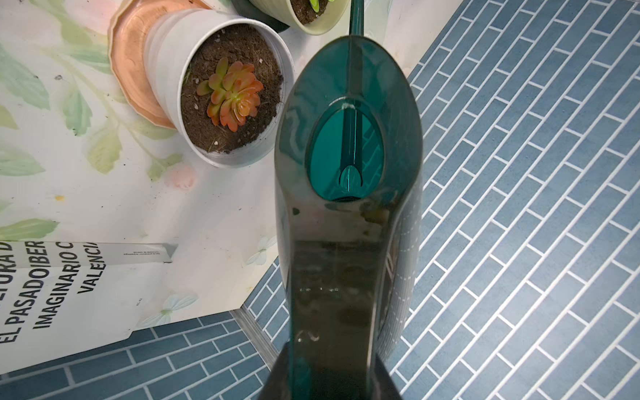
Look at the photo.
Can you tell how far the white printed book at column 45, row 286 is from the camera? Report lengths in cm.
approx. 27.6 cm

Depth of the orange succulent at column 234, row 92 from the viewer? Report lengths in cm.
approx. 24.0 cm

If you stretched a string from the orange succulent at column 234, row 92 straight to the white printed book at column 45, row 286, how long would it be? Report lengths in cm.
approx. 29.9 cm

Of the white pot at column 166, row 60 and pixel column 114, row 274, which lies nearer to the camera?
the white pot at column 166, row 60

